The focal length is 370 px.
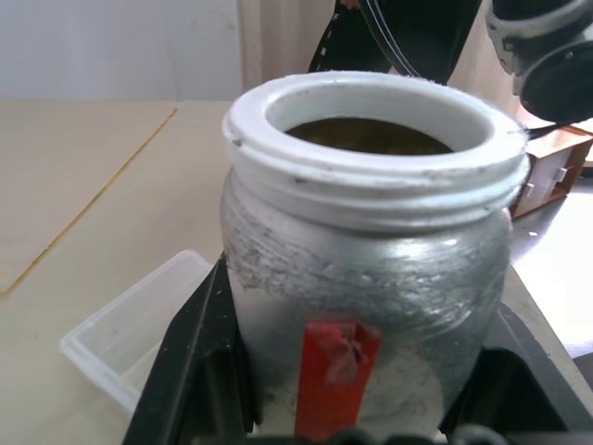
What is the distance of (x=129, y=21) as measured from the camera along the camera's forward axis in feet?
2.73

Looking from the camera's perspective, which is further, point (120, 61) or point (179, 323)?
point (120, 61)

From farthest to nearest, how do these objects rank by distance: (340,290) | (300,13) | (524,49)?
(300,13) → (524,49) → (340,290)

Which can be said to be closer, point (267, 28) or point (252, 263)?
point (252, 263)

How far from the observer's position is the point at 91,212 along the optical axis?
0.35 meters

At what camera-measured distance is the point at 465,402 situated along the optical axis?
66 mm

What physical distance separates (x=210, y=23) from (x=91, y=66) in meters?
0.30

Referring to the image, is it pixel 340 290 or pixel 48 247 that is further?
pixel 48 247

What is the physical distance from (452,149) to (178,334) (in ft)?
0.19

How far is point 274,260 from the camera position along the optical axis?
54 millimetres

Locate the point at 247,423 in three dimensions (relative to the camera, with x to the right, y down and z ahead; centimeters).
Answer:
(-0.9, 3.7, 6.7)

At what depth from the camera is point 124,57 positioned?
86.3 cm

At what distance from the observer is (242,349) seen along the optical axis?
0.06m

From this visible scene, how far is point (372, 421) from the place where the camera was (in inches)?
2.40

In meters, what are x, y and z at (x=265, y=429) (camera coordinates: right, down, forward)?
(-0.006, 0.039, 0.069)

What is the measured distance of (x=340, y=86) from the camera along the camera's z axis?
63mm

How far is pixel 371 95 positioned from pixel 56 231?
0.35 meters

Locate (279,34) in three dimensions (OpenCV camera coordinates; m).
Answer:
(-0.041, -0.450, 0.864)

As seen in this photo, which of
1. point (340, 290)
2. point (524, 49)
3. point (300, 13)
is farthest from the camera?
point (300, 13)

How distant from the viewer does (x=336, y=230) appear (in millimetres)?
52

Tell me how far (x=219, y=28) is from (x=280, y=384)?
0.95 metres

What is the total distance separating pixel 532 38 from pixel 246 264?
283 millimetres
